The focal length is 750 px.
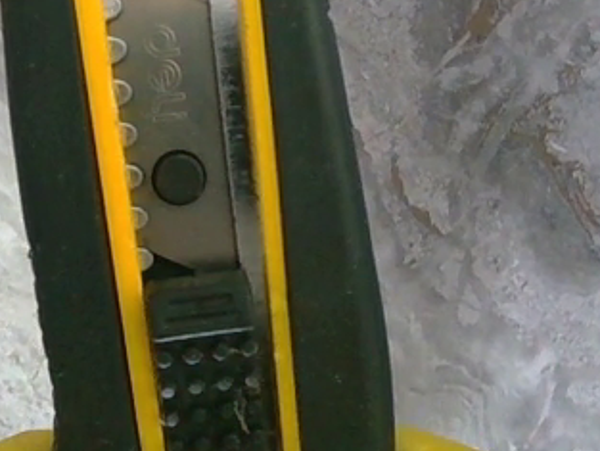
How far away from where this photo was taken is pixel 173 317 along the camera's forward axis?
0.08 m

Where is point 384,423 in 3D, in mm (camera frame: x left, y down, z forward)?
(-8, 20, 77)

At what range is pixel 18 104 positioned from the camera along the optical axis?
69mm

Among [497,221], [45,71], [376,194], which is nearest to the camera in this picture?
[45,71]

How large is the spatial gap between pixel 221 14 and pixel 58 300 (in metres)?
0.03

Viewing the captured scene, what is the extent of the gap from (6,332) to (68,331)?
186 millimetres

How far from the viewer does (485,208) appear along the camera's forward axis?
31.3 centimetres

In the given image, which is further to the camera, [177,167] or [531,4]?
[531,4]

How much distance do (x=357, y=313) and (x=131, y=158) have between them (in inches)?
1.12

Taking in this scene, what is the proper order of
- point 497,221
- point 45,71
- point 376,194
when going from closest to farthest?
point 45,71 → point 376,194 → point 497,221

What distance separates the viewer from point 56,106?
6.9 cm

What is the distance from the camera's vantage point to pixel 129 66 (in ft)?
0.25

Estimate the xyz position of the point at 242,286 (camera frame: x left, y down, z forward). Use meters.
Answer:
(0.006, 0.006, 0.079)

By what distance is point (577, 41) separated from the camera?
12.57 inches

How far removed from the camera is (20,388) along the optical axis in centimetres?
24.4

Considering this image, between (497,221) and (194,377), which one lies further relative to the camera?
(497,221)

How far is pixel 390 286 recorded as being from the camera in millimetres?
299

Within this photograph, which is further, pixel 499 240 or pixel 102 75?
pixel 499 240

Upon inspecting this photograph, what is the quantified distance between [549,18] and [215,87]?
0.27 meters

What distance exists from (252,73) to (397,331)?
0.24m

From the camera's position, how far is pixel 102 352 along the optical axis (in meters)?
0.07

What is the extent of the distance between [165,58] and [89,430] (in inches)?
1.52

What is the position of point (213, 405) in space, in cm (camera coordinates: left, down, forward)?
(0.9, 1.8, 7.7)
